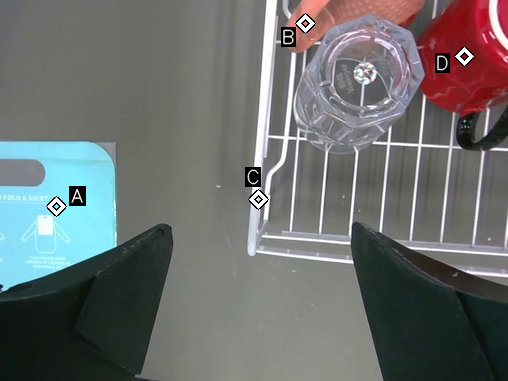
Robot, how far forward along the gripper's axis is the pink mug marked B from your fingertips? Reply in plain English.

Along the gripper's pointing direction, the pink mug marked B lies ahead of the fingertips by 13.8 centimeters.

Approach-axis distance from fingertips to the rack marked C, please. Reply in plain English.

The forward distance from the fingertips along the tool axis to the rack marked C is 3.8 centimeters.

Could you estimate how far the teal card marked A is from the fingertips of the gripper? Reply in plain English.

The gap from the gripper tips to the teal card marked A is around 30.7 centimeters.

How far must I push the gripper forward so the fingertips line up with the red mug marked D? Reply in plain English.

The fingertips would draw even with the red mug marked D after a forward move of 11.4 centimeters.

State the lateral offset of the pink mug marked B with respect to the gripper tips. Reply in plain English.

The lateral move that lines the hand up with the pink mug marked B is 3.0 centimeters to the right.

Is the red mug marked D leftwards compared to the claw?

No

